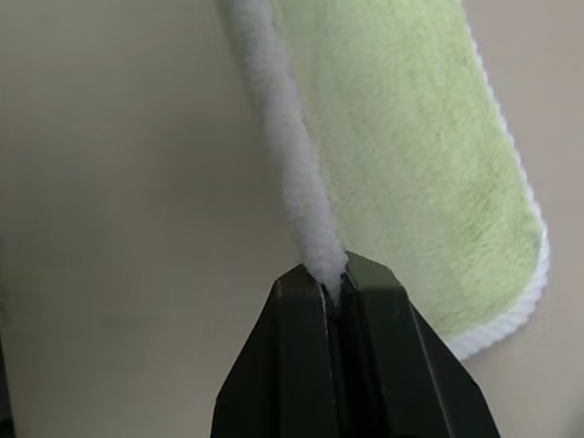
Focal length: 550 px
Range to pixel <331, 338>?
(A) 11.0 centimeters
(B) 7.7 centimeters
(B) 7.7 centimeters
Of pixel <474, 408> and pixel <95, 99>, which has the smaller depth?
(A) pixel <474, 408>
(B) pixel <95, 99>
(A) pixel <474, 408>
Estimate the distance between the camera and pixel <216, 426>.
(A) 13.1 centimeters
(B) 6.2 centimeters
(B) 6.2 centimeters
From pixel <246, 423>, how far is pixel <381, 282>?
(A) 4.3 centimeters
(B) 2.8 centimeters
(B) 2.8 centimeters
How far does the camera sit from pixel <253, 398>?
(A) 12.2 centimeters
(B) 23.3 centimeters
(C) 44.3 centimeters
(D) 6.4 centimeters
(D) 6.4 centimeters
Could you tell me how far apart pixel <331, 338> and pixel <253, 398> really are?
1.7 centimeters
I'd like the distance from the camera to pixel <246, 423>.
(A) 58.4 centimeters
(B) 13.1 centimeters
(C) 27.6 centimeters
(D) 6.2 centimeters
(D) 6.2 centimeters
What is the distance between the camera and pixel <381, 282>?
(A) 5.1 centimeters
(B) 7.7 centimeters
(C) 3.4 centimeters
(D) 2.3 centimeters
(B) 7.7 centimeters
